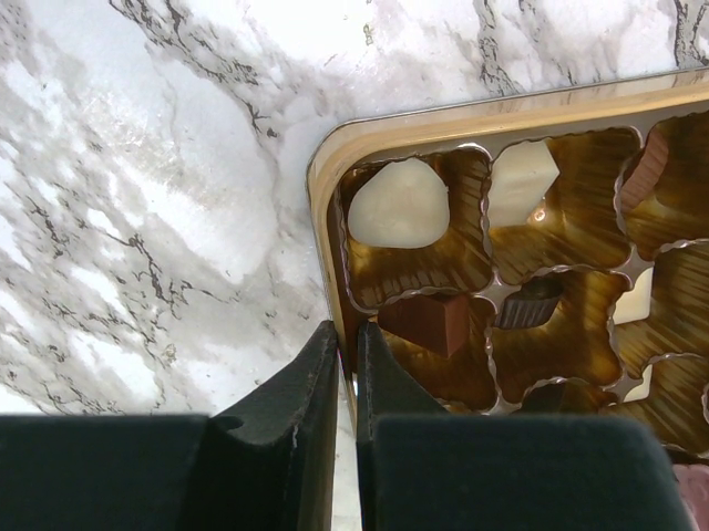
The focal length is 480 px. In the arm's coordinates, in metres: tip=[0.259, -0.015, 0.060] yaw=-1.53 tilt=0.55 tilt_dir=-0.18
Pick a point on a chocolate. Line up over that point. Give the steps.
Chocolate: at (429, 318)
Going straight down, the gripper lands at: (338, 277)
Offset right in the picture ≈ 0.029 m
Offset up in the picture ≈ -0.003 m
Picture right, in the arm's axes = (cos(yaw), sin(yaw)) = (cos(-1.53), sin(-1.53)) = (0.041, -0.999)
Picture up, in the arm's axes = (-sin(yaw), cos(yaw)) = (0.999, 0.041)
Move = offset right × picture right + offset up × picture up = 0.029 × (0.041, -0.999) + (-0.003) × (0.999, 0.041) = (-0.002, -0.029) m
Goal = tip + move = (0.259, -0.015) + (-0.002, -0.029) = (0.257, -0.044) m
Distance to move = √((-0.002)² + (-0.029)²) = 0.029 m
Already lined up (within 0.02 m)? 0.029 ≥ 0.02, so no
